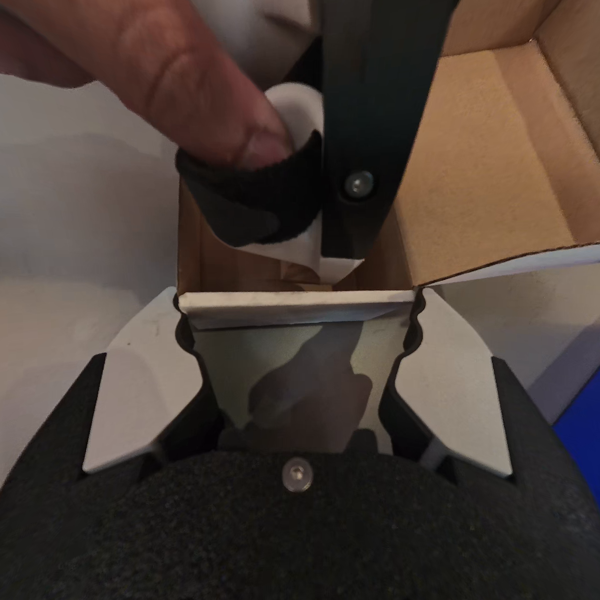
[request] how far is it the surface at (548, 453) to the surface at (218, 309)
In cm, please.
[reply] 10.3 cm.
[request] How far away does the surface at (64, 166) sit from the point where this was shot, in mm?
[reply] 152 mm.
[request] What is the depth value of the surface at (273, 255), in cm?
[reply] 10.2 cm.
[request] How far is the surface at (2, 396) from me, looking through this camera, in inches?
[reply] 4.5 in.
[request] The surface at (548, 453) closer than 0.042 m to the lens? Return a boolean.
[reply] False
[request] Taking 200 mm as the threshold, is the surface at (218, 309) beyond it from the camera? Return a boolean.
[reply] False
